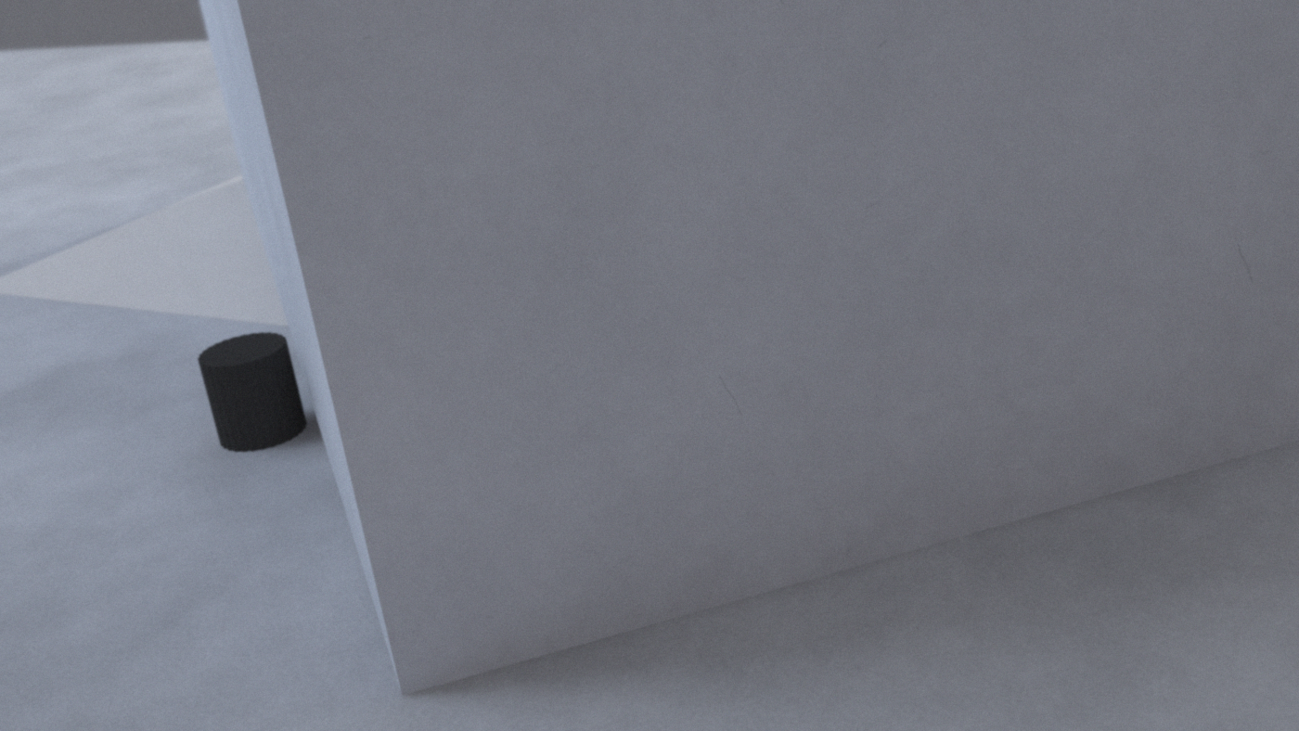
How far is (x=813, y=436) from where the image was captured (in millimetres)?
304

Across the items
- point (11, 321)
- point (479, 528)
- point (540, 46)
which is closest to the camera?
point (540, 46)

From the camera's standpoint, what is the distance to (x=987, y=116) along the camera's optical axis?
0.963 feet

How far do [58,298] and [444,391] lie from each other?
0.310m

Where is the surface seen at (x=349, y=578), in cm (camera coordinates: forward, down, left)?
(34.1, 4.2, 6.0)

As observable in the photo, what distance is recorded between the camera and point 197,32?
10.624ft

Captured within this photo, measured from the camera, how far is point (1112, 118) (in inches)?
11.83

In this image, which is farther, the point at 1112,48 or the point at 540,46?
the point at 1112,48

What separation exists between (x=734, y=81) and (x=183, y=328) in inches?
10.69

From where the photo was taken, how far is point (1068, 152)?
30.0 cm

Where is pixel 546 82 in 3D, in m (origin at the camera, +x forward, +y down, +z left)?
(0.270, -0.044, 0.016)

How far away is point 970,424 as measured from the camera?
313 millimetres

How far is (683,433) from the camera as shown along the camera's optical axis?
11.68 inches

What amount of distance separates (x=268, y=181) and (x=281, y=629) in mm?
85

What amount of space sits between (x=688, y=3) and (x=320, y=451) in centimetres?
17.3

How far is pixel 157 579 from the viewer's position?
0.354 m

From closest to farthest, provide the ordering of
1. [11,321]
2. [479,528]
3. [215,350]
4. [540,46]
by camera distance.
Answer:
[540,46] → [479,528] → [215,350] → [11,321]

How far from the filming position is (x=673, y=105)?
10.90 inches

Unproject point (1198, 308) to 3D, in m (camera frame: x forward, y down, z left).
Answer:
(0.319, -0.011, -0.102)

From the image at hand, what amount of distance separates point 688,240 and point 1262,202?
0.110m

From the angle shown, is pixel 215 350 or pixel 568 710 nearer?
pixel 568 710

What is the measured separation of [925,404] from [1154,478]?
53mm
